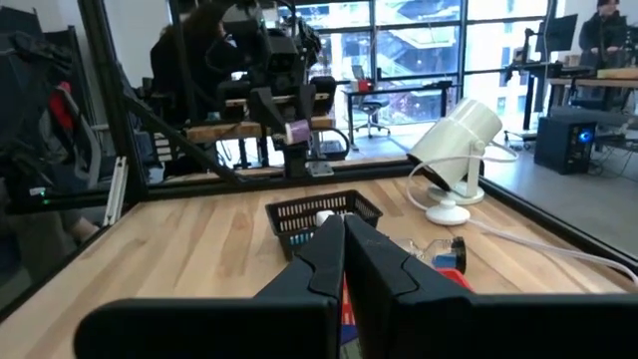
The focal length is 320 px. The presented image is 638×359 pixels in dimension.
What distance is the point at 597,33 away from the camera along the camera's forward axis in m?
3.130

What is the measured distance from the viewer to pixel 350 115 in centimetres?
383.1

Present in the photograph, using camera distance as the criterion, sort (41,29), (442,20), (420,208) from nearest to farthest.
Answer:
(420,208), (41,29), (442,20)

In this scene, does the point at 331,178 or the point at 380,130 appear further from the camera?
the point at 380,130

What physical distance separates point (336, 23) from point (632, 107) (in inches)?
122.00

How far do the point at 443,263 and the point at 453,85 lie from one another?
4.332 metres

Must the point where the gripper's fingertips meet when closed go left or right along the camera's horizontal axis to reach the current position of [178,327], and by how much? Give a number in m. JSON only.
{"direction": "left", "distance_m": 0.025}

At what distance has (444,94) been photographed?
13.766 ft

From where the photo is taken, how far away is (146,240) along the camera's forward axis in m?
0.546

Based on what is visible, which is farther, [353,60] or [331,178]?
[353,60]

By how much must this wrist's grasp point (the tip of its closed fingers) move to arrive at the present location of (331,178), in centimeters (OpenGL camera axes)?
(2.2, 1.6, -63.9)

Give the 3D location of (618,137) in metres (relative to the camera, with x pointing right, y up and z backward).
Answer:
(2.696, 0.356, -2.872)

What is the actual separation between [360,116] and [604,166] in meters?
2.469

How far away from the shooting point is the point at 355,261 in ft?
0.284

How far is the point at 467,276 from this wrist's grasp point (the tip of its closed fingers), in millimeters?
349

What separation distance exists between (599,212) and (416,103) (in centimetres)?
240.1

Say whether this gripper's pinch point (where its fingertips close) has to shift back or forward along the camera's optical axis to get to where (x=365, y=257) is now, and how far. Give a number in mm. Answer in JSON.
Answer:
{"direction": "back", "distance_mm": 31}

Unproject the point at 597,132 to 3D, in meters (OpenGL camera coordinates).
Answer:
(2.596, 0.415, -2.970)

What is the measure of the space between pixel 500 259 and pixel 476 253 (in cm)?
3.1

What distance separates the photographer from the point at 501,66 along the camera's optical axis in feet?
13.524

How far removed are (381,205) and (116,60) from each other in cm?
60.8

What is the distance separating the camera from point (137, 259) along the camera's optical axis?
48.7 centimetres

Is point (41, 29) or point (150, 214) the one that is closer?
point (150, 214)

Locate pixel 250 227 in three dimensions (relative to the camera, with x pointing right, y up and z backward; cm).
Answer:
(-11.6, -8.9, -56.8)

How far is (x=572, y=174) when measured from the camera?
295.3cm

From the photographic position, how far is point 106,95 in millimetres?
659

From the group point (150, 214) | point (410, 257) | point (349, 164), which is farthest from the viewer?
point (349, 164)
